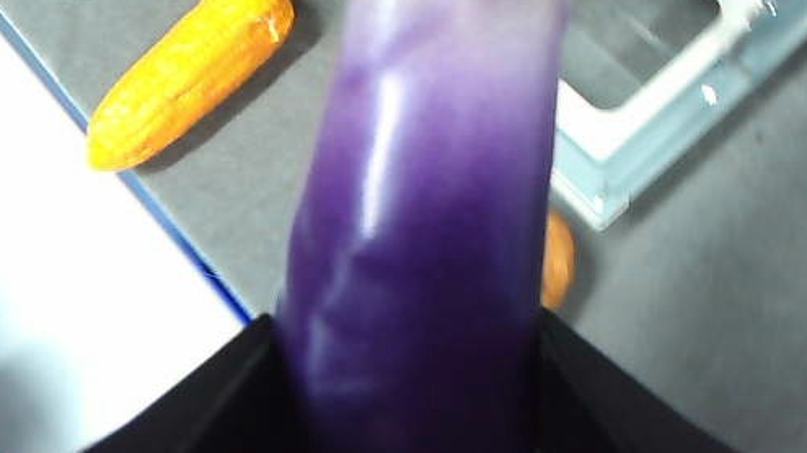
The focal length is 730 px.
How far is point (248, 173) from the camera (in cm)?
39.6
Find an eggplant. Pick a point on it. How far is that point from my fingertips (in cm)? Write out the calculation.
Where the fingertips would meet: pixel (405, 335), depth ≈ 12.3 cm
Eggplant: pixel (427, 193), depth ≈ 9.6 cm
Forward = object depth - fingertip depth = 9.6 - 12.3 = -2.7 cm
Right of the fingertips ≈ 0.3 cm
Down from the fingertips ≈ -2.5 cm
Total distance = sqrt(forward^2 + right^2 + down^2) = sqrt((-2.7)^2 + 0.3^2 + (-2.5)^2) = 3.7 cm
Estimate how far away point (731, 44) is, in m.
0.398
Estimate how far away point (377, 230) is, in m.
0.096
